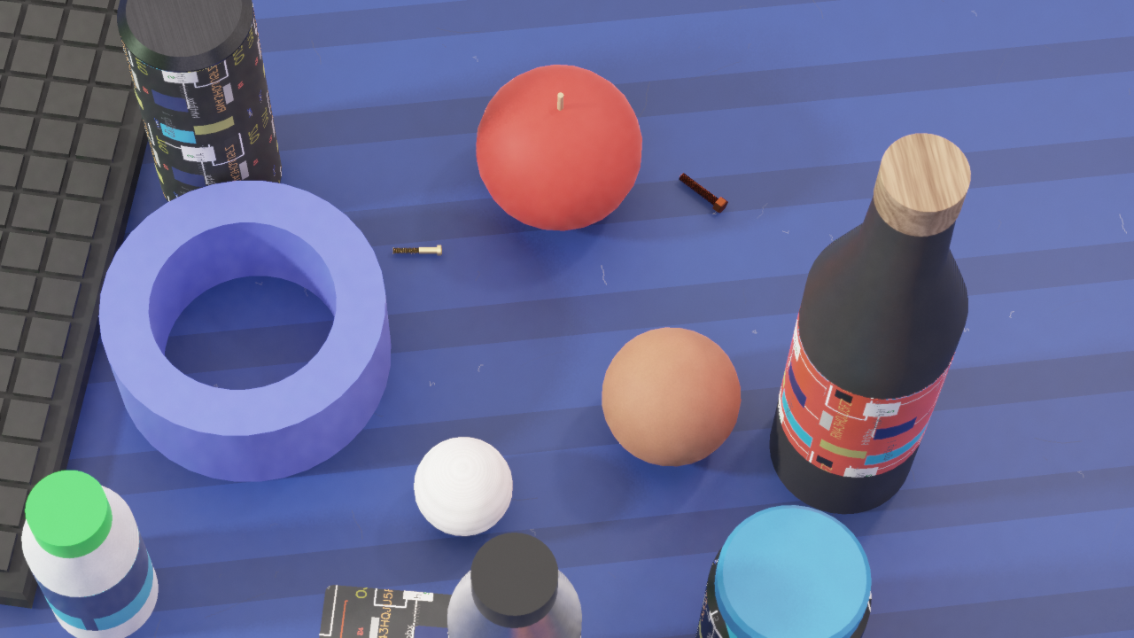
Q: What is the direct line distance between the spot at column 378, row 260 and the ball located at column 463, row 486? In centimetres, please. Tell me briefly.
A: Estimated: 13.3 cm.
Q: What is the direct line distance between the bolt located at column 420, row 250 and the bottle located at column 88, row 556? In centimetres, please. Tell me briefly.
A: Estimated: 21.7 cm.
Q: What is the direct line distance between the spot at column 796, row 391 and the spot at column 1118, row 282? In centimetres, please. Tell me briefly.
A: Estimated: 19.5 cm.
